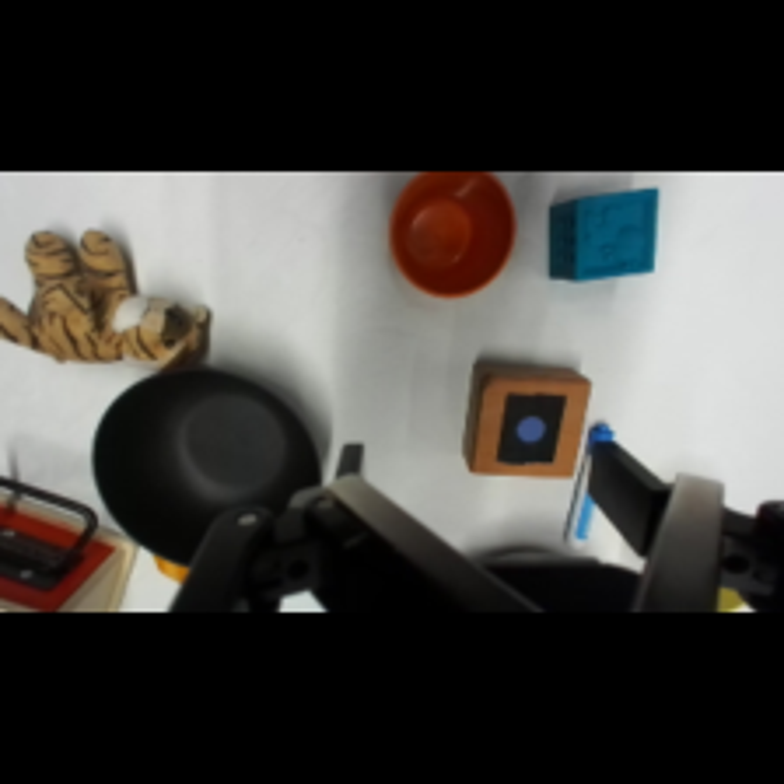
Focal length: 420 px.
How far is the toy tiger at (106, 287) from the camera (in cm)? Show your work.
Actual size ≈ 9.6 cm
Edges: (102, 363), (109, 237)
Apparent size = √((109 − 102)² + (363 − 237)²) = 126 px
Distance from the camera = focal length × actual size ÷ apparent size = 420 × 9.6 ÷ 126 = 32.0 cm
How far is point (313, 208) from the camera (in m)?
0.333
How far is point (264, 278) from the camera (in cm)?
34.7
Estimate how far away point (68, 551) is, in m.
0.383
